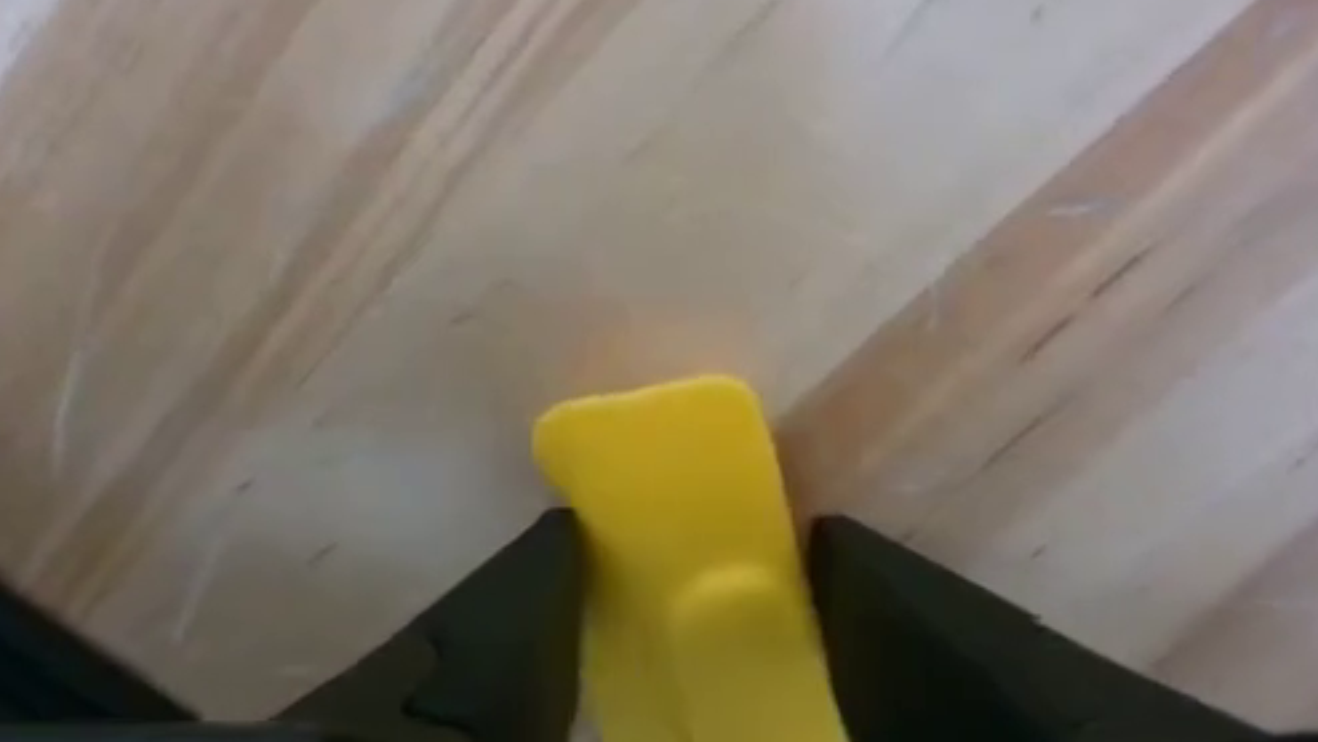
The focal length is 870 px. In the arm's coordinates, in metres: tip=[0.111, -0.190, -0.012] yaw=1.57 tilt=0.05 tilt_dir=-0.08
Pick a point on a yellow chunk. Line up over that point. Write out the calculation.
Yellow chunk: pixel (668, 537)
Where the gripper would land: (700, 549)
Offset right in the picture ≈ -0.005 m
Offset up in the picture ≈ 0.008 m
Picture right, in the arm's axes = (cos(yaw), sin(yaw)) = (cos(1.57), sin(1.57)) = (0.001, 1.000)
Picture up, in the arm's axes = (-sin(yaw), cos(yaw)) = (-1.000, 0.001)
Move = offset right * picture right + offset up * picture up = -0.005 * (0.001, 1.000) + 0.008 * (-1.000, 0.001) = (-0.008, -0.005) m
New position = tip + move = (0.111, -0.190) + (-0.008, -0.005) = (0.103, -0.195) m
Distance to move = sqrt((-0.008)^2 + (-0.005)^2) = 0.009 m
Lined up already (within 0.02 m)? 0.009 < 0.02, so yes
